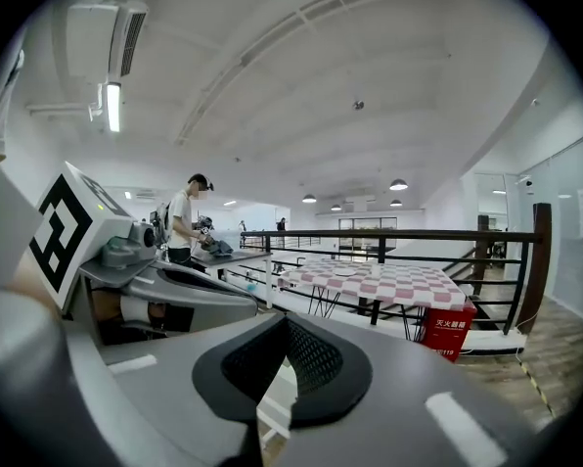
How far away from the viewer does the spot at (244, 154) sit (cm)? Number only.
420.1
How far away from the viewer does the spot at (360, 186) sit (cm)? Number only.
556.1
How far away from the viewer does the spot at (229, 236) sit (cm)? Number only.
179.8
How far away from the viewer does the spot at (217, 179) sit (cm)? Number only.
405.8
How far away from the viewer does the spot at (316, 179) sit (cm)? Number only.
575.8
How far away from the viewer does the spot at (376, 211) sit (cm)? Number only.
562.5
